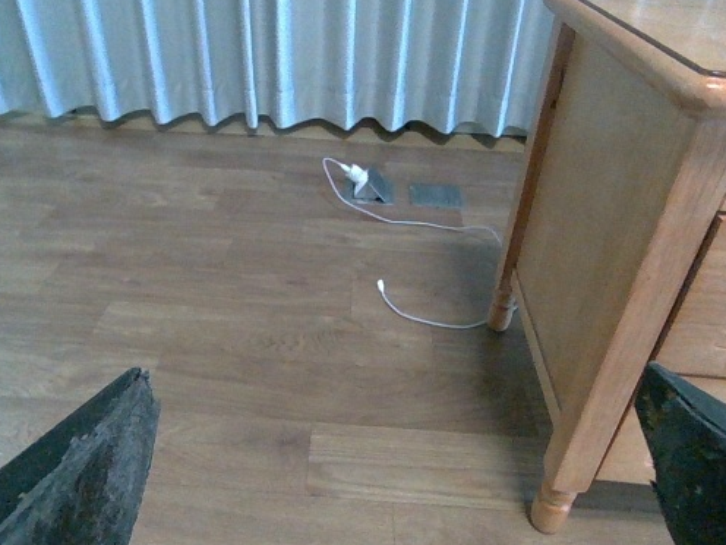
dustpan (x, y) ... no dustpan in this image
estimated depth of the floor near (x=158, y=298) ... 1.011 m
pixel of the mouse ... no mouse in this image
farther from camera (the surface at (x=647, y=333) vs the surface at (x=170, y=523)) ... the surface at (x=170, y=523)
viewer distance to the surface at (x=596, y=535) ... 0.683 m
